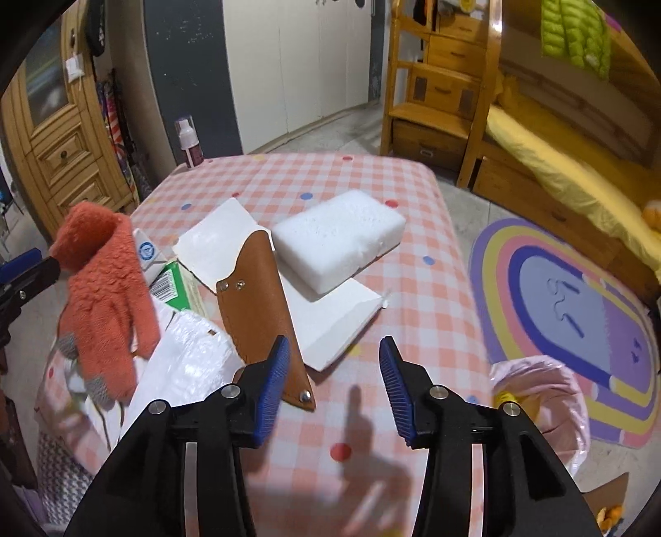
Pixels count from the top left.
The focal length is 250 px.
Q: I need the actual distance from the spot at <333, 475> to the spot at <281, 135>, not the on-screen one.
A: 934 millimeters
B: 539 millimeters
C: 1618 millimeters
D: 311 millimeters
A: C
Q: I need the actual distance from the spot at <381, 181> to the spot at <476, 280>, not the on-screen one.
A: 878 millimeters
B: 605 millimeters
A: B
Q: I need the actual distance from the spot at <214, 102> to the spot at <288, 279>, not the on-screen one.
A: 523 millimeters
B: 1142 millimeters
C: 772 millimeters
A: B
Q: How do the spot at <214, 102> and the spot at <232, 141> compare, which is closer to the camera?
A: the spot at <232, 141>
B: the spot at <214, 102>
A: B
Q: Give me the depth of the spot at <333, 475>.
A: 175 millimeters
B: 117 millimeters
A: B
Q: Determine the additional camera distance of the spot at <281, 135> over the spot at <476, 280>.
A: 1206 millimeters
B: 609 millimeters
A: B
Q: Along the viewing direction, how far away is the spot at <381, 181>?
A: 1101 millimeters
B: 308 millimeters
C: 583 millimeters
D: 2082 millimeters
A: B
